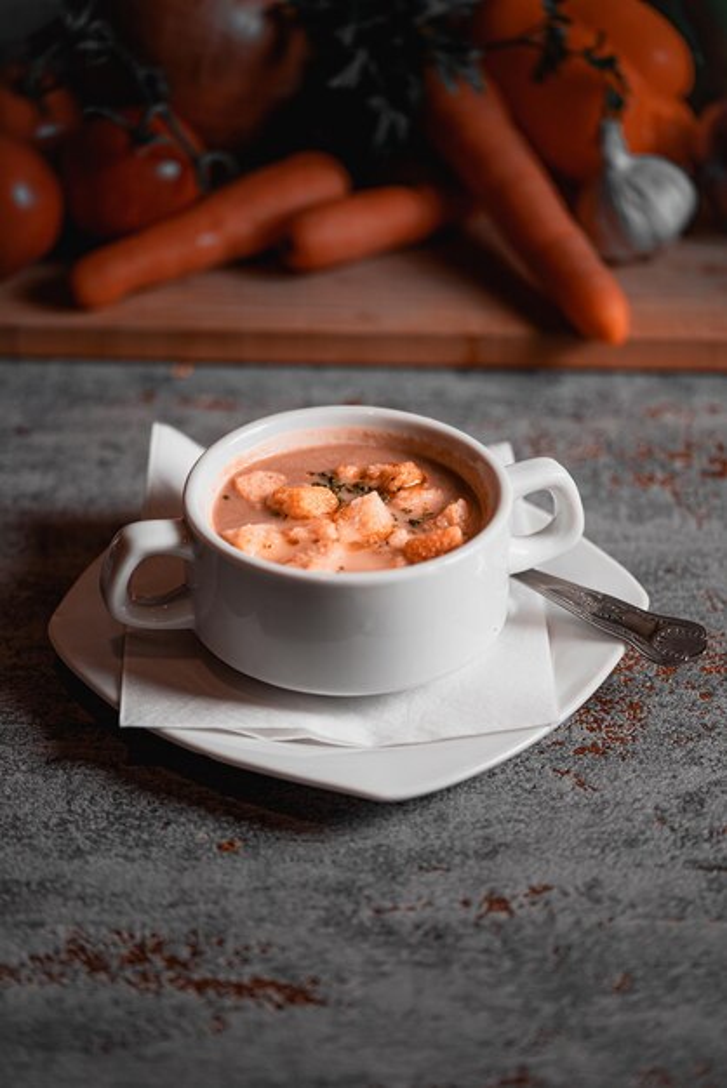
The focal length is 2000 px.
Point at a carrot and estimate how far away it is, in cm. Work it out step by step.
Pixel: (211, 228)
Endpoints: (75, 294), (343, 169)
Size in the image = √((343 - 75)² + (294 - 169)²) = 296 px
Actual size ≈ 14.3 cm
Distance = focal length · actual size / size in the image = 2000 · 14.3 / 296 = 96.6 cm
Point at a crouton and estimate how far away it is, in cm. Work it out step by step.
Pixel: (303, 501)
Endpoints: (266, 501), (336, 501)
Size in the image = 336 - 266 = 70 px
Actual size ≈ 2.3 cm
Distance = focal length · actual size / size in the image = 2000 · 2.3 / 70 = 65.7 cm
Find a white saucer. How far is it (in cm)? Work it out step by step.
Pixel: (367, 765)
Endpoints: (96, 692), (602, 682)
Size in the image = √((602 - 96)² + (692 - 682)²) = 506 px
Actual size ≈ 15.7 cm
Distance = focal length · actual size / size in the image = 2000 · 15.7 / 506 = 62.1 cm
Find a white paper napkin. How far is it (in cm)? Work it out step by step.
Pixel: (329, 720)
Endpoints: (127, 633), (555, 706)
Size in the image = √((555 - 127)² + (706 - 633)²) = 434 px
Actual size ≈ 13.8 cm
Distance = focal length · actual size / size in the image = 2000 · 13.8 / 434 = 63.6 cm
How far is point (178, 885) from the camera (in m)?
0.600
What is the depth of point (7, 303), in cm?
94.4
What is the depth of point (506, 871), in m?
0.605
